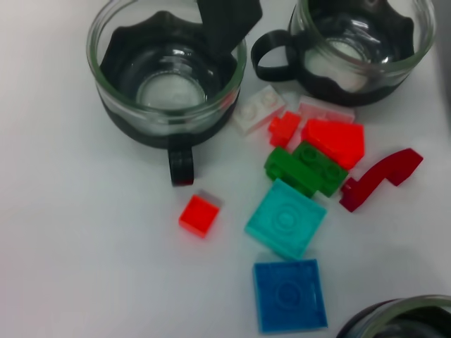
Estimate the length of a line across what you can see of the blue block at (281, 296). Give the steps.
Real size ≈ 3.2 cm
Edges: (256, 299), (321, 293)
Size in the image = √((321 − 256)² + (299 − 293)²) = 65 px
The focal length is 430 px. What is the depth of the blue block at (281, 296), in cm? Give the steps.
Distance = focal length × real size / size in the image = 430 × 3.2 / 65 = 21.2 cm
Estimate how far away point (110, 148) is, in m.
0.231
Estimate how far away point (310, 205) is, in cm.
22.0
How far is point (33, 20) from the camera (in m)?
0.255
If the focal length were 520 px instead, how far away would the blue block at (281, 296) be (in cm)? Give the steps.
Distance = focal length × real size / size in the image = 520 × 3.2 / 65 = 25.6 cm
